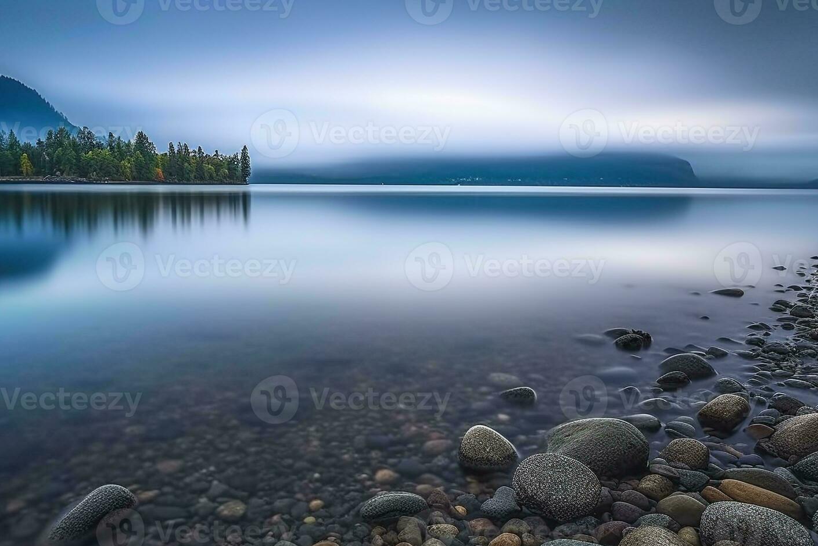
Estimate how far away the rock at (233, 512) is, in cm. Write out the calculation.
Opposite edges: (216, 512), (247, 508)
Actual size ≈ 39.5 cm
Size in the image = √((247 − 216)² + (512 − 508)²) = 31 px
Focal length ≈ 510 px
Depth = focal length × actual size / size in the image = 510 × 39.5 / 31 = 649.8 cm
